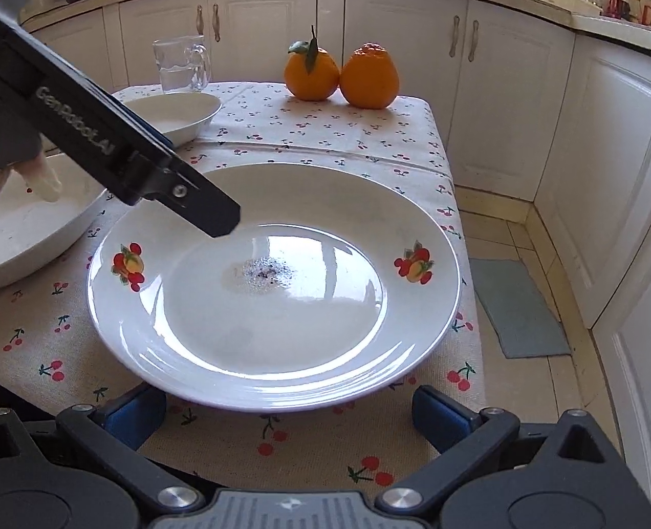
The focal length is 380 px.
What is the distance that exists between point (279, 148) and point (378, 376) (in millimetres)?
278

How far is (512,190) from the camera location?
1.283 metres

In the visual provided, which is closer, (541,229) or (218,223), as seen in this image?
(218,223)

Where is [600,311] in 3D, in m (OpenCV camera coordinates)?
(0.681, 0.096, 0.755)

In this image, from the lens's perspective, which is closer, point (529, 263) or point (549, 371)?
point (549, 371)

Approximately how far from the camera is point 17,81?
0.261 feet

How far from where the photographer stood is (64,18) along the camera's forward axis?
1030 millimetres

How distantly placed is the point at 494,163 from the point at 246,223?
4.081 ft

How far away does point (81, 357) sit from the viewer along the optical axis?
154mm

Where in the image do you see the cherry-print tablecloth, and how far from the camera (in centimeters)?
[48,342], 15.8 centimeters

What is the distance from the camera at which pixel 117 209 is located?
10.31 inches

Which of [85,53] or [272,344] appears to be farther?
[85,53]

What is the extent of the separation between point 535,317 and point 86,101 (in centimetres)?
111.5

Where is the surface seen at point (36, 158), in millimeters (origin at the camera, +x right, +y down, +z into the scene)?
(-117, -47, 120)

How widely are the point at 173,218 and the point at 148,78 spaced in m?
1.357

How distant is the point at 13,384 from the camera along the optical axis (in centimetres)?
13.3

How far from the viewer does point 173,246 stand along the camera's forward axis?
8.28 inches

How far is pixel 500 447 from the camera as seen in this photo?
7.1 cm

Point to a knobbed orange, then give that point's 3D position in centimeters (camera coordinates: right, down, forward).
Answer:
(370, 76), at (6.3, -24.7, 45.5)
